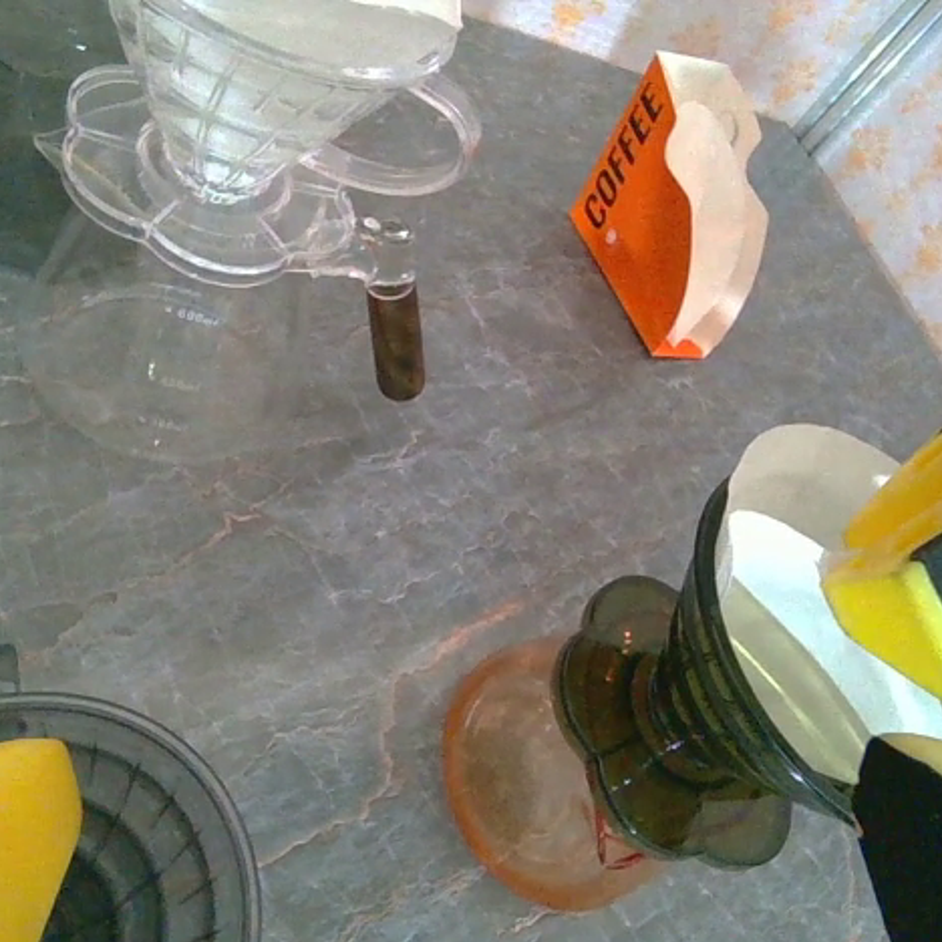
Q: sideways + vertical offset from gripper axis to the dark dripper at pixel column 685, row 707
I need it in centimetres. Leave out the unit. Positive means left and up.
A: [-5.9, -7.2]
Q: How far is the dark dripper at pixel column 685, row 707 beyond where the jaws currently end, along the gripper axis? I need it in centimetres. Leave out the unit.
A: 9.5
